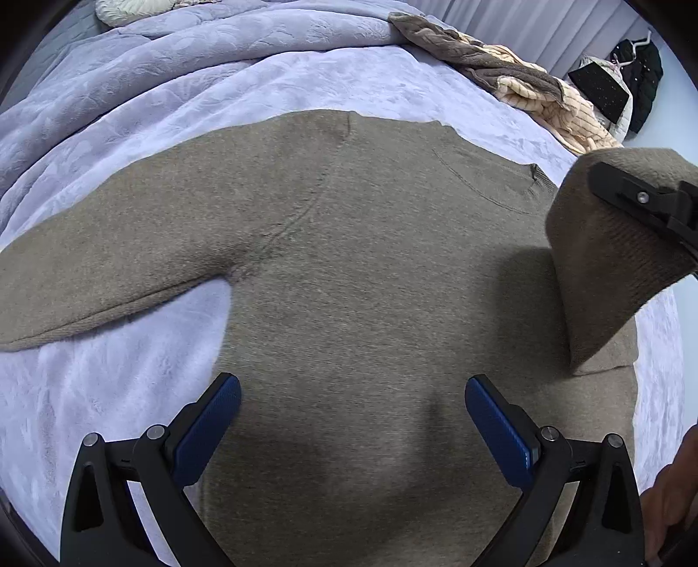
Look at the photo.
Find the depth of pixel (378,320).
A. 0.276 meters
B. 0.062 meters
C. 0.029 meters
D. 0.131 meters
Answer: D
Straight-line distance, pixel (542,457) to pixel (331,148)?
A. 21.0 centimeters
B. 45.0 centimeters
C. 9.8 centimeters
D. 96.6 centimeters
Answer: A
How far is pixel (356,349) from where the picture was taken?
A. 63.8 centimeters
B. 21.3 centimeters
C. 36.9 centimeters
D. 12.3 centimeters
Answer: D
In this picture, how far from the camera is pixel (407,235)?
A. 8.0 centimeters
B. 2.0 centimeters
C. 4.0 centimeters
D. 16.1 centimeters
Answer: D
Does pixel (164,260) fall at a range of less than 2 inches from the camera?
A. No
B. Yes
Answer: A
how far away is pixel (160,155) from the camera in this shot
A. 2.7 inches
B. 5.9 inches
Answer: B
